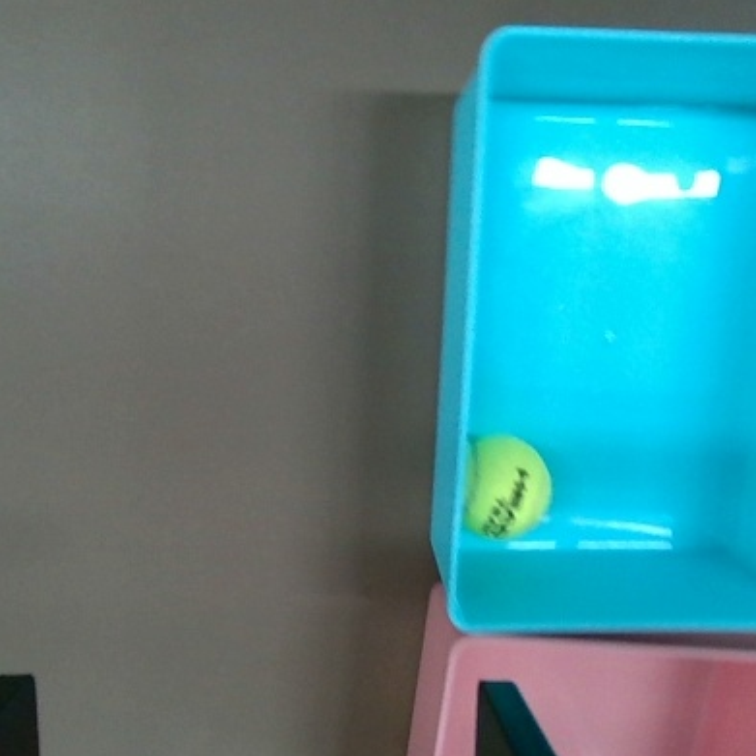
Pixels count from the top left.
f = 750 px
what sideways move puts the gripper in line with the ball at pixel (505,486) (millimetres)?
right: 133
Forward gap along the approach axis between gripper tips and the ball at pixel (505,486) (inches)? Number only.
11.8
